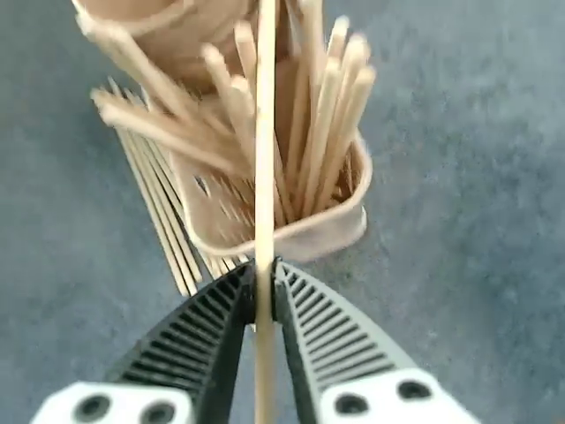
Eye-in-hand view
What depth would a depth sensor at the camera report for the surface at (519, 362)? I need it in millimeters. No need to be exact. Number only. 287
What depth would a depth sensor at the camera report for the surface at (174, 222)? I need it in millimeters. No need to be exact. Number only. 324
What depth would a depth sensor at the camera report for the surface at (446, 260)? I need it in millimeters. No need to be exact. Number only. 297
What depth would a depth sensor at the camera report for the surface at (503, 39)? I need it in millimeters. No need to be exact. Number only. 312
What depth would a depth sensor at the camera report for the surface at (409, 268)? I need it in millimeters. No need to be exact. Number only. 299
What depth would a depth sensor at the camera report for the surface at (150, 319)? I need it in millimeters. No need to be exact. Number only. 315
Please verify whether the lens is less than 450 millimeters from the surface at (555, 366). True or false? True
